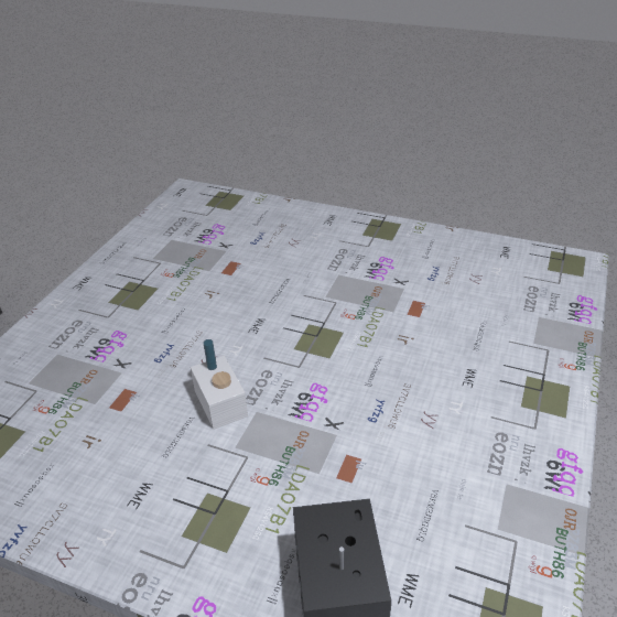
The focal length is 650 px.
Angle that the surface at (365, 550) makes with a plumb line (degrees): 90
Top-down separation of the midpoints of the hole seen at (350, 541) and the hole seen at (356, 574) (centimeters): 3.2
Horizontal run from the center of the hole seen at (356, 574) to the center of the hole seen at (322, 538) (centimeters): 4.5
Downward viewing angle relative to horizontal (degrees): 39
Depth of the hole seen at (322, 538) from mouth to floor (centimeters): 0.4
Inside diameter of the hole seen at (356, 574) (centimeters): 0.7
